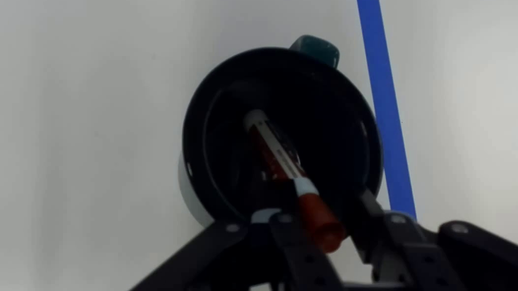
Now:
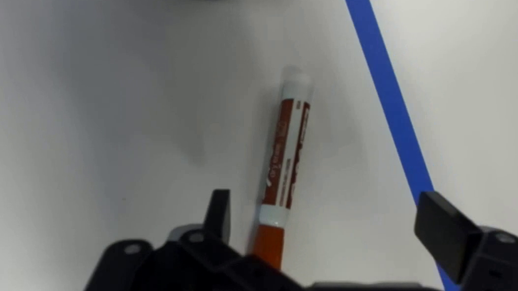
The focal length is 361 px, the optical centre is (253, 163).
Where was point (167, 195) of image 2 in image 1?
out of view
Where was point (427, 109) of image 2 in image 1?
out of view
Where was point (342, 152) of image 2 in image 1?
out of view
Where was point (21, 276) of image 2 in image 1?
out of view
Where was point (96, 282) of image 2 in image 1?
on the gripper
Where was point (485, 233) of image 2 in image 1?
on the gripper
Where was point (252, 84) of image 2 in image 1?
out of view
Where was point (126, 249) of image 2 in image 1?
on the gripper
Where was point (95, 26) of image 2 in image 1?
hidden
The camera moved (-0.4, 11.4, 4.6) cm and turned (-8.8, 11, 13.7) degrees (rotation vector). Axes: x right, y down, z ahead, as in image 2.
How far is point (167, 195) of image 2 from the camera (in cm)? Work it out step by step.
In image 1: out of view, so can't triangulate
Depth by eye ≈ 19.0 cm
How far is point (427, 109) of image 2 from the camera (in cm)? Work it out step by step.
In image 1: out of view, so can't triangulate
Depth by eye ≈ 28.4 cm
